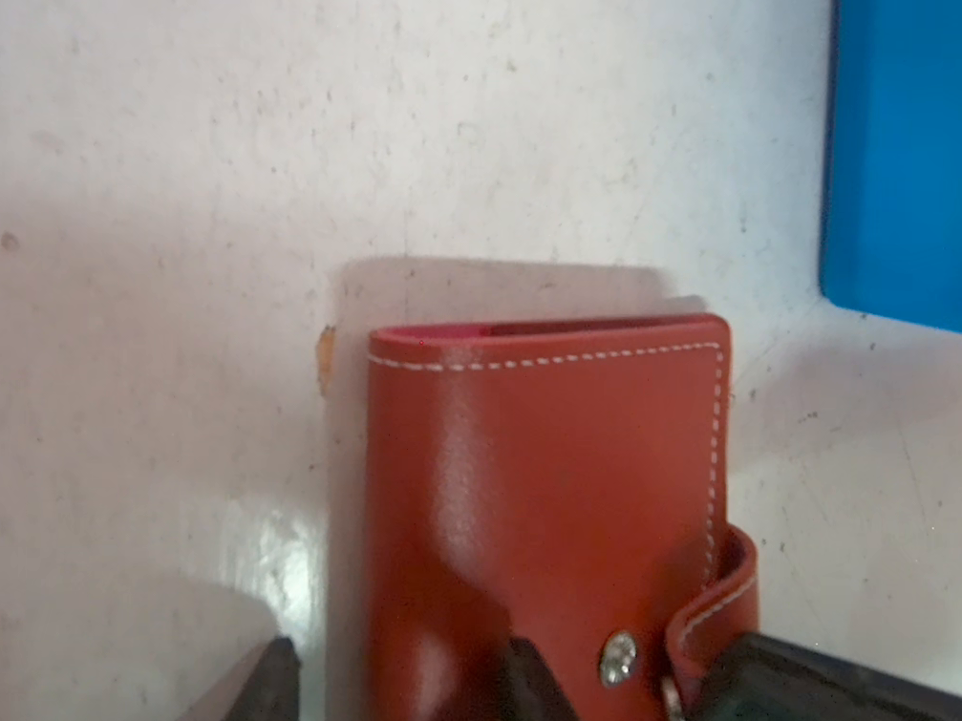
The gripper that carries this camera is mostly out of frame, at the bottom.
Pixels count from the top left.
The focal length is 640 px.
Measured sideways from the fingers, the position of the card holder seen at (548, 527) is 24 mm to the right.
